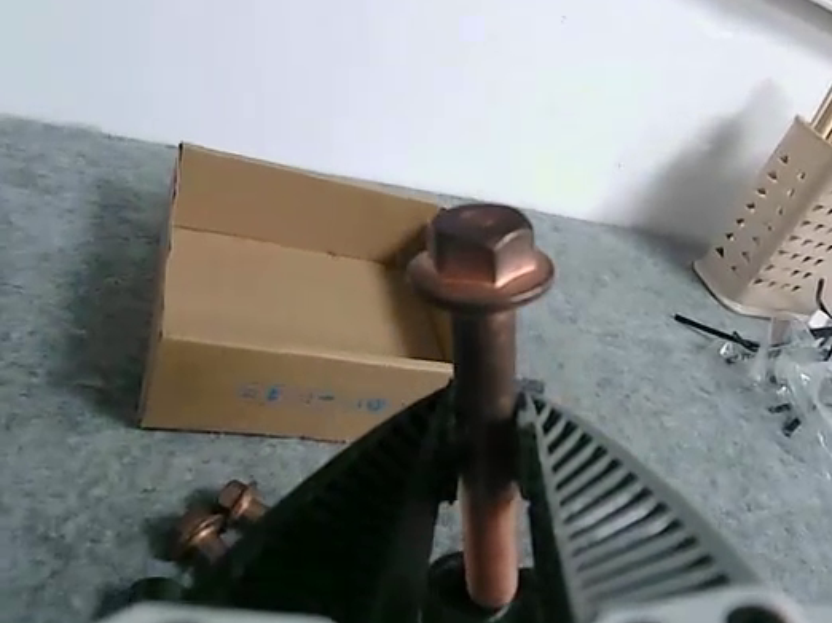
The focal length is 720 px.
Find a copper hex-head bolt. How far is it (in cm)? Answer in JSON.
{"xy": [200, 528], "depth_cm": 25.2}
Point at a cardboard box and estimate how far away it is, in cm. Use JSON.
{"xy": [292, 329], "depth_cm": 36.6}
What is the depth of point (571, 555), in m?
0.087
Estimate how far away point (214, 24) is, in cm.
42.1
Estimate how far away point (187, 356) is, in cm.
26.6
